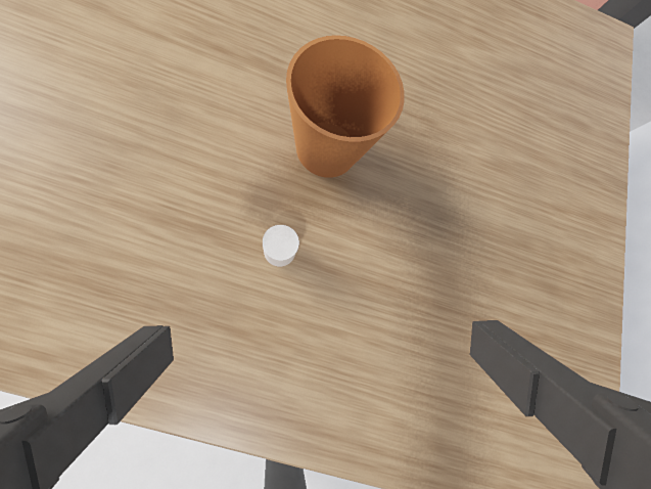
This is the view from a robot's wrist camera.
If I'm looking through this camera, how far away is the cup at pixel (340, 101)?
9.9 inches
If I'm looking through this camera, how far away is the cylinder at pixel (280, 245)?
8.4 inches
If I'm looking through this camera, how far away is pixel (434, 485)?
9.0 inches
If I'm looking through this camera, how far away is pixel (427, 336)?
9.9 inches
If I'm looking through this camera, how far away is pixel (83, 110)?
9.6 inches
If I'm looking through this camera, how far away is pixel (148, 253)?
9.0 inches
